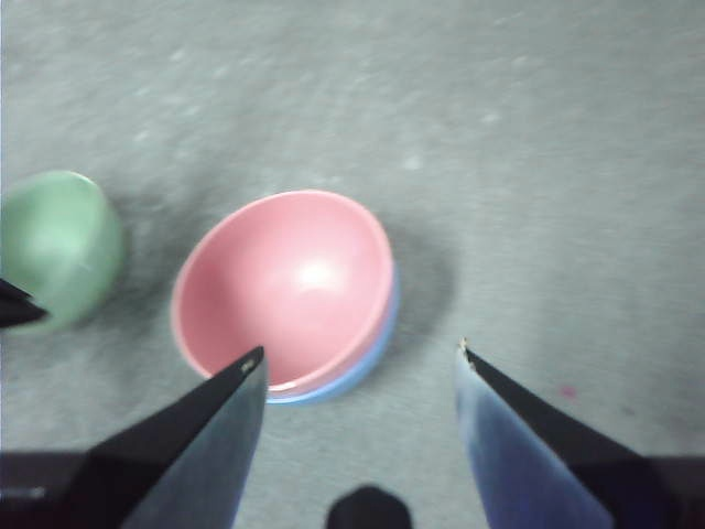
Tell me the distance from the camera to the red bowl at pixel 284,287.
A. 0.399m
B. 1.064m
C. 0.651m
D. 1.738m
A. 0.399m
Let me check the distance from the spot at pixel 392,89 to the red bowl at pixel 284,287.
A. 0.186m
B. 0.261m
B. 0.261m
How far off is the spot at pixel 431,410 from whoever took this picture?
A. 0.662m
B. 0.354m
B. 0.354m
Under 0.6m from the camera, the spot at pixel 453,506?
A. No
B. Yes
B. Yes
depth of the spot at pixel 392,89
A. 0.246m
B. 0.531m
B. 0.531m
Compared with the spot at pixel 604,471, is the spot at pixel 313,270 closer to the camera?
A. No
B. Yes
A. No
